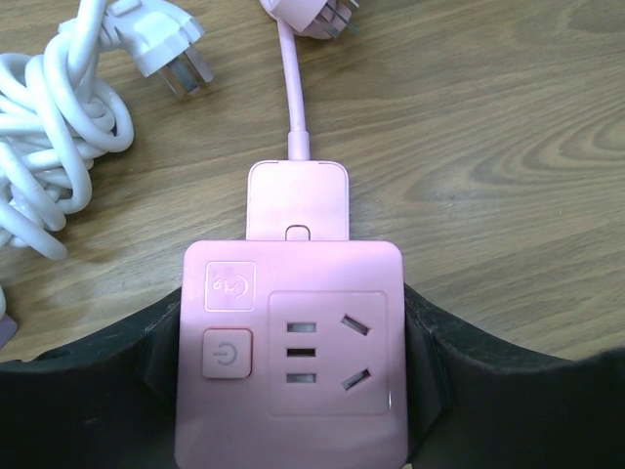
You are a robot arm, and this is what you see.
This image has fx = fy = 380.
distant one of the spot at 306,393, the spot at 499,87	the spot at 499,87
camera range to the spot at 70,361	68 millimeters
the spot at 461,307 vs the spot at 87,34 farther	the spot at 461,307
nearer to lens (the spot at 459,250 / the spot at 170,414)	the spot at 170,414
